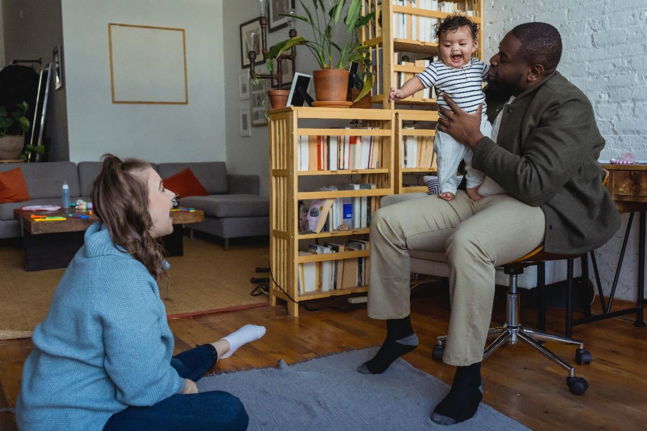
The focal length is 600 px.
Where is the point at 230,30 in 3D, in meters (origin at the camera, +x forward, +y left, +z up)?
(6.96, 1.07, 2.14)

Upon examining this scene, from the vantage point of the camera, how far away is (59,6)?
6539mm

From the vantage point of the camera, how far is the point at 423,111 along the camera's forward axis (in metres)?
3.38

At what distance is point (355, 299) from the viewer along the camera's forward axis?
3.29m

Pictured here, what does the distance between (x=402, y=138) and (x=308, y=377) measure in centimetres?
166

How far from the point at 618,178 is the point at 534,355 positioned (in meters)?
0.85

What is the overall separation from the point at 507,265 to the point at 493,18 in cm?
211

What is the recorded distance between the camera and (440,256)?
2.59 meters

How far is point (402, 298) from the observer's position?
2172 millimetres

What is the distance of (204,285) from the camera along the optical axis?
3863 millimetres

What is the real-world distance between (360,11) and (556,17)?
110 centimetres

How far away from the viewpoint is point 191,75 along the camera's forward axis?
7070 millimetres

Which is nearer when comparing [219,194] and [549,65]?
[549,65]

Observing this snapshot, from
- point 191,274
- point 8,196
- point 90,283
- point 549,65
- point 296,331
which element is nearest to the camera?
point 90,283

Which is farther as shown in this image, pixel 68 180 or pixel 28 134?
pixel 28 134

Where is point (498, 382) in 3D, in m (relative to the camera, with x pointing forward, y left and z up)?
(2.19, -0.64, -0.60)

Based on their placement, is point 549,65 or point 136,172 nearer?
point 136,172

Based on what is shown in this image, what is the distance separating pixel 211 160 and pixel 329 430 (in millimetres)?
5726

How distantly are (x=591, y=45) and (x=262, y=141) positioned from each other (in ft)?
11.8

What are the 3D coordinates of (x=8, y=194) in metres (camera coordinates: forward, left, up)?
(5.48, 2.86, 0.19)

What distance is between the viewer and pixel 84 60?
657cm

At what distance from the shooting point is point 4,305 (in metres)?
3.37

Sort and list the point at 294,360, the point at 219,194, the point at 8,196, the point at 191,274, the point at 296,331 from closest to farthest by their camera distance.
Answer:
the point at 294,360 → the point at 296,331 → the point at 191,274 → the point at 8,196 → the point at 219,194
